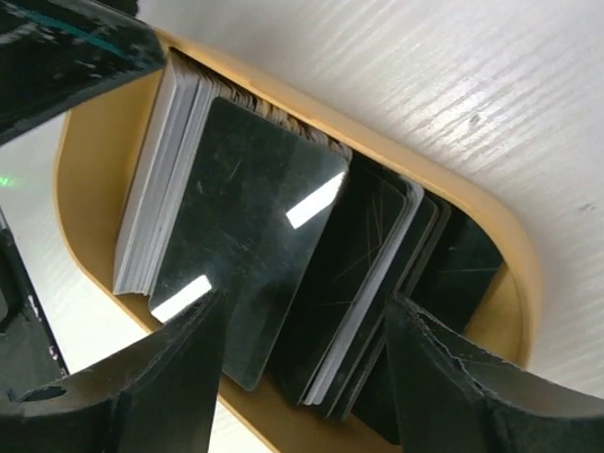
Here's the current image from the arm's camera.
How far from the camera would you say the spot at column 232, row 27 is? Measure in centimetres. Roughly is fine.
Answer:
21
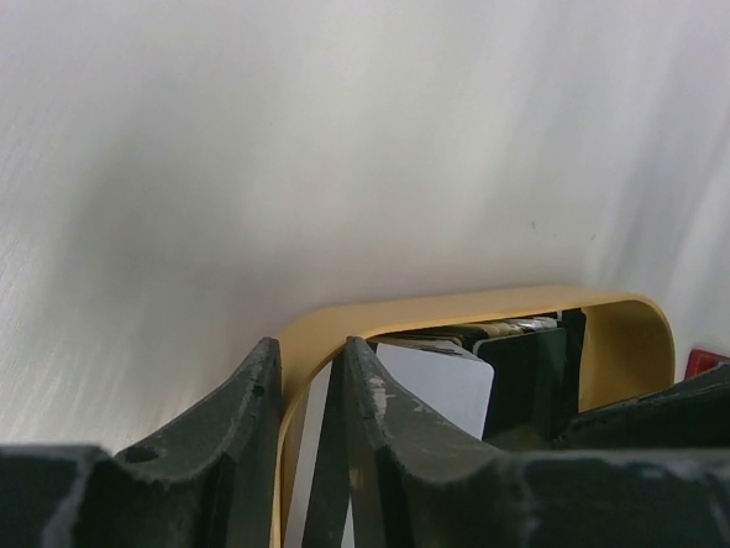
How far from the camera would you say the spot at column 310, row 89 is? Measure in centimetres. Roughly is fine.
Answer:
18
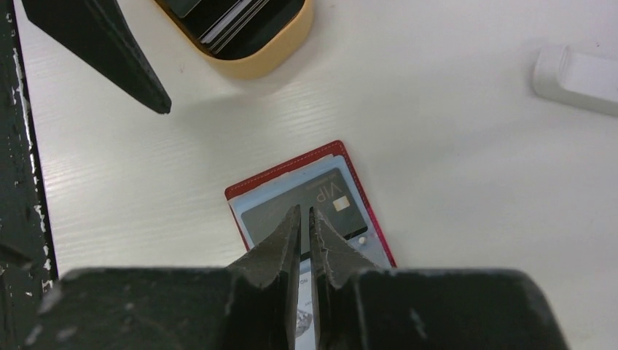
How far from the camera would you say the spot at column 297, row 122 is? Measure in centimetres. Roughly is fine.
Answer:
26
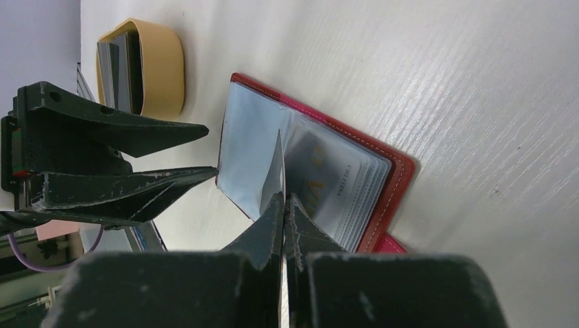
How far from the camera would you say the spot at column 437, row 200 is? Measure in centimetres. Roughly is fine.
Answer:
13
